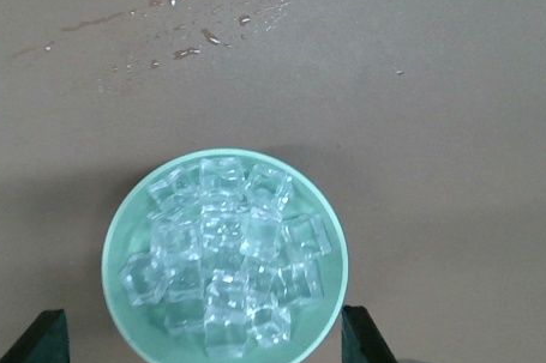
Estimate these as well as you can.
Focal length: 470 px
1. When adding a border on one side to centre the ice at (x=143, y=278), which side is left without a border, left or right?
right
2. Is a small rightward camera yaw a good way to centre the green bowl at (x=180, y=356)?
no
